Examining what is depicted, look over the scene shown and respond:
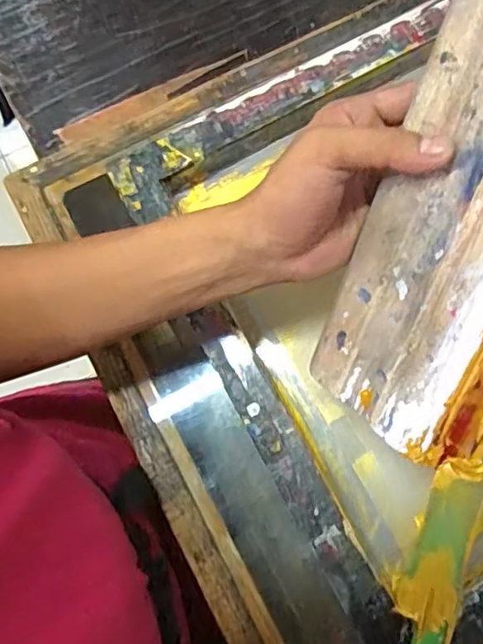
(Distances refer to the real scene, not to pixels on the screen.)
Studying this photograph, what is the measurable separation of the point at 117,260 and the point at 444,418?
0.201 meters

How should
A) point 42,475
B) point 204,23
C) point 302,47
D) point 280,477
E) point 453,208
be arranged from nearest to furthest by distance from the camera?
point 453,208 < point 42,475 < point 280,477 < point 302,47 < point 204,23

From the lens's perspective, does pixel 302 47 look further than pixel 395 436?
Yes

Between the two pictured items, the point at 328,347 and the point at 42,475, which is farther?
the point at 328,347

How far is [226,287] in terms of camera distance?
0.350 m

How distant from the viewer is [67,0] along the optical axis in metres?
0.722

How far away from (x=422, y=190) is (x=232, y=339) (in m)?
0.179

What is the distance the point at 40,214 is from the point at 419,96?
0.333 metres

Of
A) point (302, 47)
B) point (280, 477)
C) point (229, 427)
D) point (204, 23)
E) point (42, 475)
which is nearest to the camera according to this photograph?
point (42, 475)

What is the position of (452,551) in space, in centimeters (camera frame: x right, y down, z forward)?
(11.7, 12.3, 32.3)

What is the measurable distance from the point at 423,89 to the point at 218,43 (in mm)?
489

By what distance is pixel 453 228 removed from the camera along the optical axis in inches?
11.43

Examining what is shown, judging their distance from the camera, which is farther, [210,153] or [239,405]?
[210,153]

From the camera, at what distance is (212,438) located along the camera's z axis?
1.476 feet

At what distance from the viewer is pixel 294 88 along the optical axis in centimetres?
45.7

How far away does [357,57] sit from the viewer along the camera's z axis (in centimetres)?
46.3

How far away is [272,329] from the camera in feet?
1.489

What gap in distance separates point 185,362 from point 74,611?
211 millimetres

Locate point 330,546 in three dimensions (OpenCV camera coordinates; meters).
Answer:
(0.061, 0.142, 0.394)

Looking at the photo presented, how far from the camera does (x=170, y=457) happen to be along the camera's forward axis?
45.2 centimetres

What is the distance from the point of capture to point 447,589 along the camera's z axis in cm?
32.3

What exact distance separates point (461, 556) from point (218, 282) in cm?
20.1

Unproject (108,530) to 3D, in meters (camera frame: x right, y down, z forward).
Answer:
(-0.068, 0.112, 0.354)
